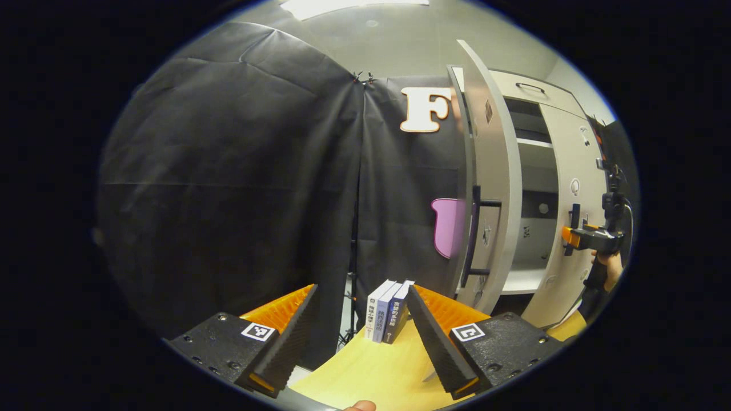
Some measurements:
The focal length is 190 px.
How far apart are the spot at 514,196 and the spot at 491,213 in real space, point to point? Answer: 3.4in
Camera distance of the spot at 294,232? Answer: 20.7in
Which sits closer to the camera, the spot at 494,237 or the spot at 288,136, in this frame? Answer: the spot at 494,237
